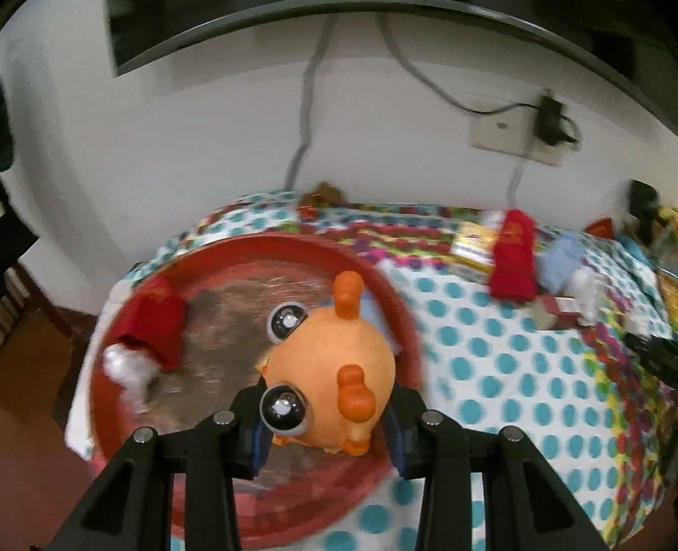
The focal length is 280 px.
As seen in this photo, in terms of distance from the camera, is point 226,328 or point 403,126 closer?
point 226,328

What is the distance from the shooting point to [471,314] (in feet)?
0.906

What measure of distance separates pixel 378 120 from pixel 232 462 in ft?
1.377

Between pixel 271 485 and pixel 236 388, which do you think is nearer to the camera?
pixel 271 485

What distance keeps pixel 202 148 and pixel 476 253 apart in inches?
18.26

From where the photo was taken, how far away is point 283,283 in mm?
321

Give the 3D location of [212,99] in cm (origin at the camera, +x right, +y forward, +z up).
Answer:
(-19.9, 34.8, 28.9)

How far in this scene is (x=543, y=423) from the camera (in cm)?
17.6

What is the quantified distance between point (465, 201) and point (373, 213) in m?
0.164

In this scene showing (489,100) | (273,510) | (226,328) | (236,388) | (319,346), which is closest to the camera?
(319,346)

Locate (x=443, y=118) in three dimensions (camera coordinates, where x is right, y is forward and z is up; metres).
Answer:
(0.155, 0.340, 0.231)

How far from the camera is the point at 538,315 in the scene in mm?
258

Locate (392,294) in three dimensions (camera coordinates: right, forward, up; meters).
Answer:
(0.049, 0.252, -0.017)

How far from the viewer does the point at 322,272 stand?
1.072ft

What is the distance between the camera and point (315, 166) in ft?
1.394

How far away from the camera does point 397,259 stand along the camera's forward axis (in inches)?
13.60

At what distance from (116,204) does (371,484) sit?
74.6 cm

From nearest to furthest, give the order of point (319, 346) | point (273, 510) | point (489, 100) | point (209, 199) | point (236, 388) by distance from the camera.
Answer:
point (319, 346), point (273, 510), point (236, 388), point (489, 100), point (209, 199)

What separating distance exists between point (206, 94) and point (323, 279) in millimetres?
358

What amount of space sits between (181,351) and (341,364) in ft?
0.798

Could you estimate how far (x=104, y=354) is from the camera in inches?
8.22

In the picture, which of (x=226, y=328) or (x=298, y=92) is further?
(x=298, y=92)
